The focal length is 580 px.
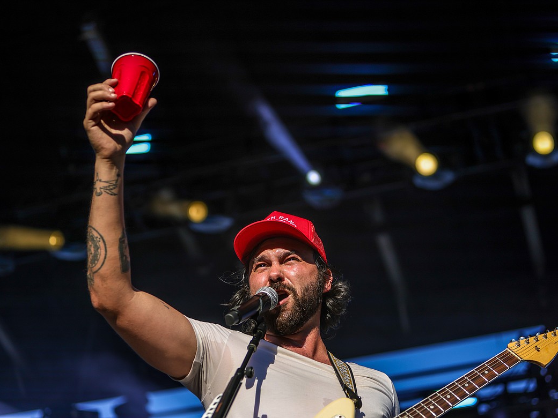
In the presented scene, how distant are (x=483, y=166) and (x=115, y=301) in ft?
16.5

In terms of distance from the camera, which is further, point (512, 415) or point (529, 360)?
point (512, 415)

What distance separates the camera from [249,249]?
2644mm

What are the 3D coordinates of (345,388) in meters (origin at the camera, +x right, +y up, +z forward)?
(0.24, -0.66, 2.14)

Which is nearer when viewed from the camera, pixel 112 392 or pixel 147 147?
pixel 147 147

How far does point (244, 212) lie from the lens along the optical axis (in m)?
7.04

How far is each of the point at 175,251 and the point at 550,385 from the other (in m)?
5.02

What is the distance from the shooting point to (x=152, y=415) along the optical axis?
8295 millimetres

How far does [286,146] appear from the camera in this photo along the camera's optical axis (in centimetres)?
664

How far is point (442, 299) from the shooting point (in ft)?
26.1

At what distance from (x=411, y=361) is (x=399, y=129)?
136 inches

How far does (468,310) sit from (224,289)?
3.42 meters

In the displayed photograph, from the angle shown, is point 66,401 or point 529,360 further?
point 66,401

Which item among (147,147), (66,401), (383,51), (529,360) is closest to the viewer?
(529,360)

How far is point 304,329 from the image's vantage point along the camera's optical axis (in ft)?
7.94

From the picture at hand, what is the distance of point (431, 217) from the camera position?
7618mm

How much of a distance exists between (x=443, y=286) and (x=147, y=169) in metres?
4.21

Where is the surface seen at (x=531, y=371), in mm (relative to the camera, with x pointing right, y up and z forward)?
(2755, -1768, 6402)

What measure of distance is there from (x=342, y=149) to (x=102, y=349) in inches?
192

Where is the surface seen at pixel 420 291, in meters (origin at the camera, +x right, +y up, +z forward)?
(1.92, -1.12, 7.94)

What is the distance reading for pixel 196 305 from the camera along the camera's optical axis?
8774mm

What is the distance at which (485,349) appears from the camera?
7813mm

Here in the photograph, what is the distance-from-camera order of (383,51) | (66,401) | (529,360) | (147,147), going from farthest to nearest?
(66,401), (147,147), (383,51), (529,360)
